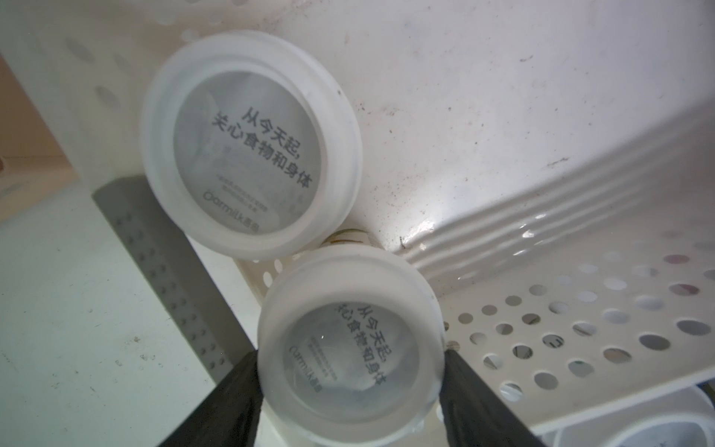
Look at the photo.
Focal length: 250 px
please estimate depth for the round-lidded yogurt cup at <349, 344>
Use cm. Roughly 8.6 cm
Using the camera on my hand, how far up or down is the round-lidded yogurt cup at <349, 344> from where I point (cm)? 1.4 cm up
